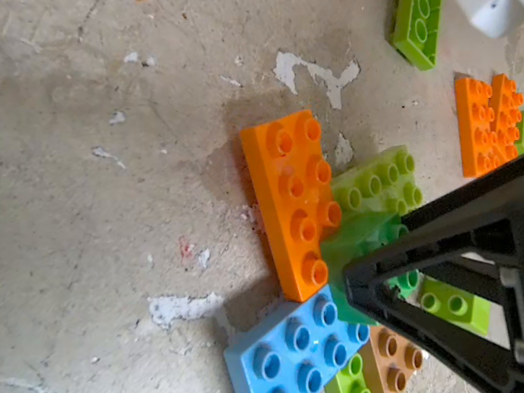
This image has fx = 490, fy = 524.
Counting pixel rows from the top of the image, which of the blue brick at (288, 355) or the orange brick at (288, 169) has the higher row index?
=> the blue brick
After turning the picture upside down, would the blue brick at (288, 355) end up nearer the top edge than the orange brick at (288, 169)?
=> yes
